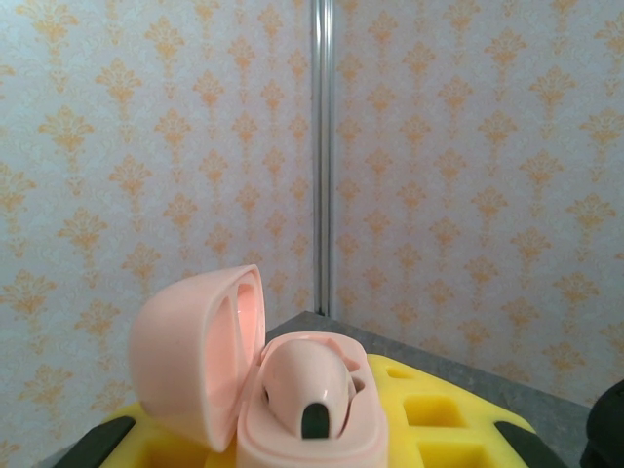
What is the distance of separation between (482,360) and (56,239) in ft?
2.367

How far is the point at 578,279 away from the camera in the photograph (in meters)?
0.593

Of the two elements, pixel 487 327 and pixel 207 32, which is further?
pixel 487 327

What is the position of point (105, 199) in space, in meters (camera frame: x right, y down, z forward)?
(-0.266, -0.047, 0.502)

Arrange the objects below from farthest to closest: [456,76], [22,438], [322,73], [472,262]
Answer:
1. [322,73]
2. [472,262]
3. [456,76]
4. [22,438]

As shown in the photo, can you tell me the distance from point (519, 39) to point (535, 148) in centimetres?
16.8

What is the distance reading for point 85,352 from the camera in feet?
1.671

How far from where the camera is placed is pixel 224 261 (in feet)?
2.229

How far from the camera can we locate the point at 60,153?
454mm

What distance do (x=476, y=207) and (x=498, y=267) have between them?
0.112 meters

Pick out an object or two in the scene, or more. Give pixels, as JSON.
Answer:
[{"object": "open pink case", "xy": [244, 390]}]

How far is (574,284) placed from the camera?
1.964 feet

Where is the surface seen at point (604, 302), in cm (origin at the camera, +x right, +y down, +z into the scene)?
(45.3, 10.4, 57.9)

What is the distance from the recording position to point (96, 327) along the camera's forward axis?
1.694 feet

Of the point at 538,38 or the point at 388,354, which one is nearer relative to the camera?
the point at 538,38

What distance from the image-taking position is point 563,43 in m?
0.550

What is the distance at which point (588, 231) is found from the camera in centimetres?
57.4

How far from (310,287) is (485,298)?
0.375 meters
